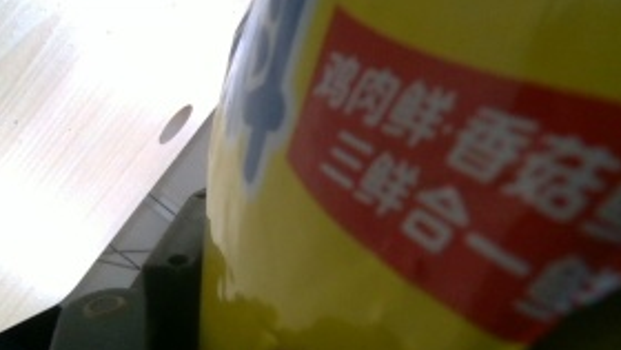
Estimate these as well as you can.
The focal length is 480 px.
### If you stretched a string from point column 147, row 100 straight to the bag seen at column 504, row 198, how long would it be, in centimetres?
Somewhere around 39.3 cm.

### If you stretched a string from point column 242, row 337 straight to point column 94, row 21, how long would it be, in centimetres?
Somewhere around 23.9 cm.

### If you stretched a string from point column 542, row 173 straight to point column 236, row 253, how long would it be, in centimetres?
Somewhere around 4.3 cm.

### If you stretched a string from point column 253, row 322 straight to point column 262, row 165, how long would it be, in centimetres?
Somewhere around 2.3 cm.

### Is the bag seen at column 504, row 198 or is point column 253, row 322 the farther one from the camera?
Point column 253, row 322.

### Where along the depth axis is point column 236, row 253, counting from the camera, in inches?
I'd say 2.8 in.

